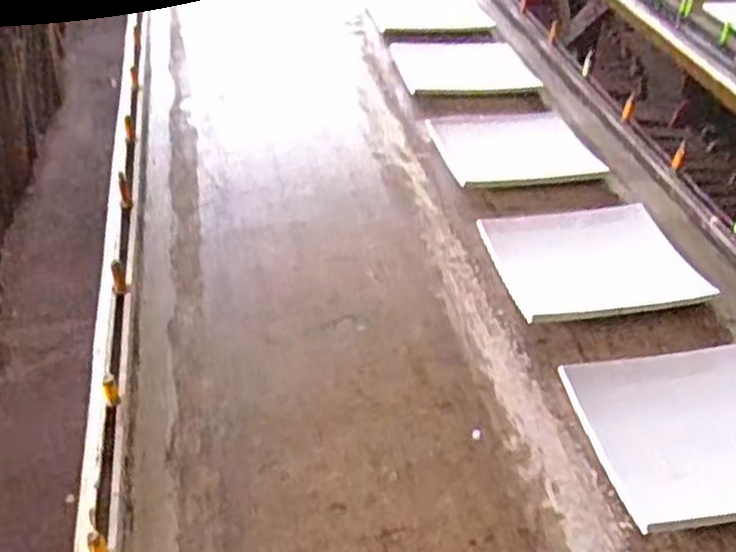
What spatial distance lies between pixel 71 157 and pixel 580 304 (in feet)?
7.157

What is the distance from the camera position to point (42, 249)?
91.87 inches

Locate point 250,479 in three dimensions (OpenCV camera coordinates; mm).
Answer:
(-121, 209, 803)

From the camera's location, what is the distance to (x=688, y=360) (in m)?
0.915

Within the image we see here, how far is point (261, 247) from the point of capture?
42.90 inches

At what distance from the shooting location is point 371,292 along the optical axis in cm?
102.0

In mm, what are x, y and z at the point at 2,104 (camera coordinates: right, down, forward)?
(-1040, -488, 2248)

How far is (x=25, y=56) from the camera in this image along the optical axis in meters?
2.334

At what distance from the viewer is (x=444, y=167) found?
1.290 metres

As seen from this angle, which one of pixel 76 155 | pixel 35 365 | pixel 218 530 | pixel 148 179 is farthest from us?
pixel 76 155

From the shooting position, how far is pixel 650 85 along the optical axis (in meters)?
2.388

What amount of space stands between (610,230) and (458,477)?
476 millimetres

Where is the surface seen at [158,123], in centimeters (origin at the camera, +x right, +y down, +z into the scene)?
(-35.2, -25.6, 131.8)

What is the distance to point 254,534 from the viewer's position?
2.482 ft

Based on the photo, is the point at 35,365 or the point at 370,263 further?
the point at 35,365

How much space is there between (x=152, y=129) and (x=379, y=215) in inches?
16.94

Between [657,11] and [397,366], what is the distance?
130.4 cm

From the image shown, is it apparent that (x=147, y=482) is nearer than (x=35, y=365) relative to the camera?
Yes

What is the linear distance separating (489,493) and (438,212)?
0.494 m

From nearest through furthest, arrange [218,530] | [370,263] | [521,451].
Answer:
[218,530]
[521,451]
[370,263]

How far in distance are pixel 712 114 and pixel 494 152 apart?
3.669 ft

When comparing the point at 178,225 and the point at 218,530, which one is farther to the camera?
the point at 178,225

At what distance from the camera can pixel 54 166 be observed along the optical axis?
264.4 cm
